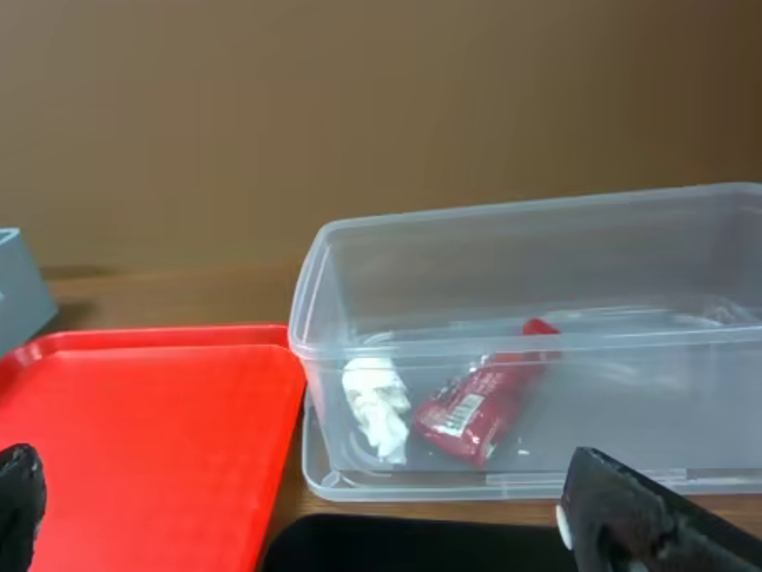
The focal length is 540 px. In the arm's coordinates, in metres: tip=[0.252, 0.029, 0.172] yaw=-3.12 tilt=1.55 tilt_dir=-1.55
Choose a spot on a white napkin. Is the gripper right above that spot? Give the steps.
White napkin: at (375, 407)
Going straight down, the gripper lands: below the image
Offset right in the image ≈ 0.020 m
Offset up in the image ≈ 0.170 m
Image right, in the arm's axes = (cos(yaw), sin(yaw)) = (cos(-3.12), sin(-3.12)) = (-1.000, -0.022)
Image up, in the arm's axes = (-sin(yaw), cos(yaw)) = (0.022, -1.000)
Move = offset right × image right + offset up × image up = 0.020 × (-1.000, -0.022) + 0.170 × (0.022, -1.000) = (-0.016, -0.170) m
Target = tip + move = (0.252, 0.029) + (-0.016, -0.170) = (0.236, -0.141) m
Distance to move = √((-0.016)² + (-0.170)²) = 0.171 m
Lined up (within 0.02 m)? 0.171 ≥ 0.02, so no
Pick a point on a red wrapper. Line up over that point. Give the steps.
Red wrapper: at (485, 398)
Going straight down, the gripper lands: below the image
Offset right in the image ≈ 0.075 m
Offset up in the image ≈ 0.154 m
Image right, in the arm's axes = (cos(yaw), sin(yaw)) = (cos(-3.12), sin(-3.12)) = (-1.000, -0.022)
Image up, in the arm's axes = (-sin(yaw), cos(yaw)) = (0.022, -1.000)
Move = offset right × image right + offset up × image up = 0.075 × (-1.000, -0.022) + 0.154 × (0.022, -1.000) = (-0.072, -0.156) m
Target = tip + move = (0.252, 0.029) + (-0.072, -0.156) = (0.180, -0.127) m
Distance to move = √((-0.072)² + (-0.156)²) = 0.172 m
Lined up already (within 0.02 m)? 0.172 ≥ 0.02, so no
